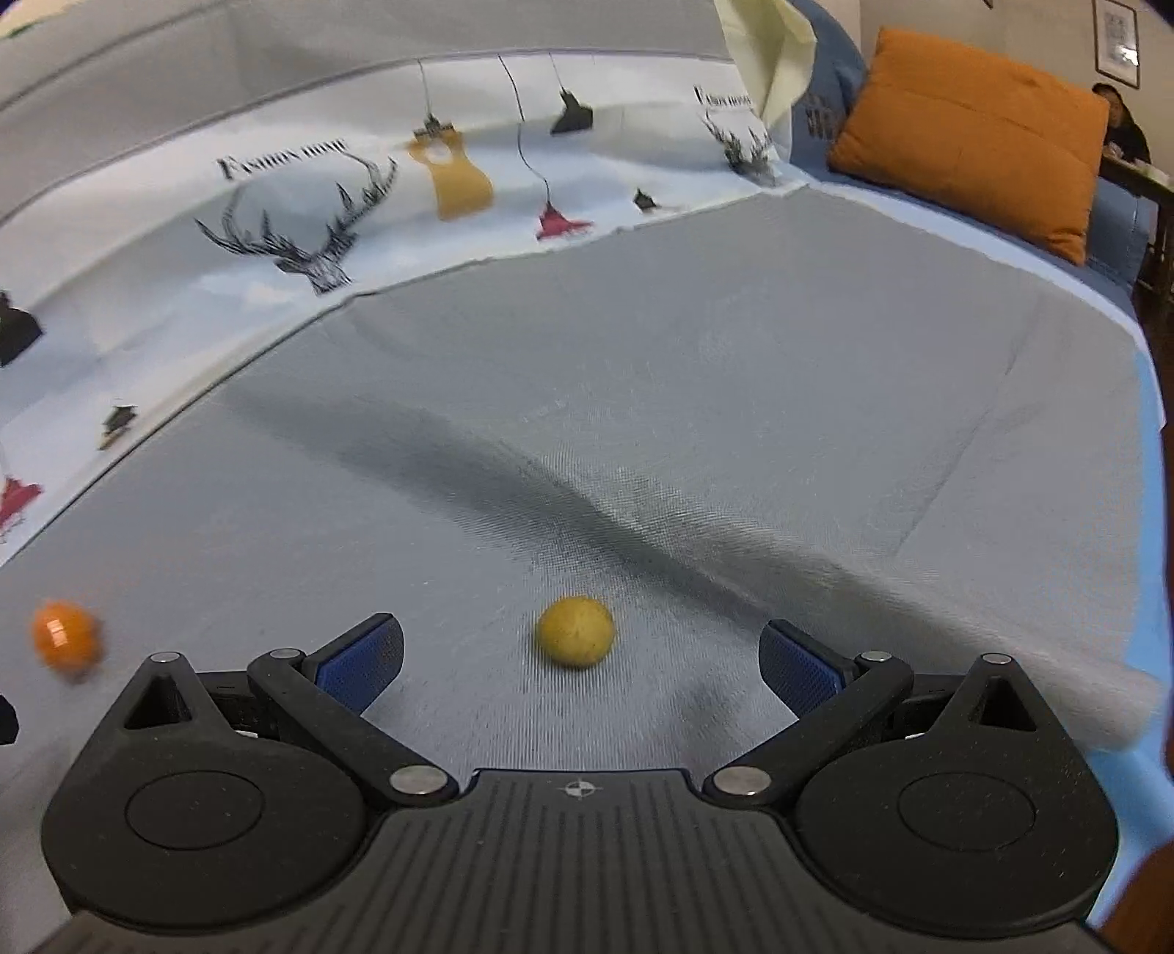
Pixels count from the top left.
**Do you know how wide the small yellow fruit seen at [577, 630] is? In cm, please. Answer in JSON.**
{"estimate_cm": 3}

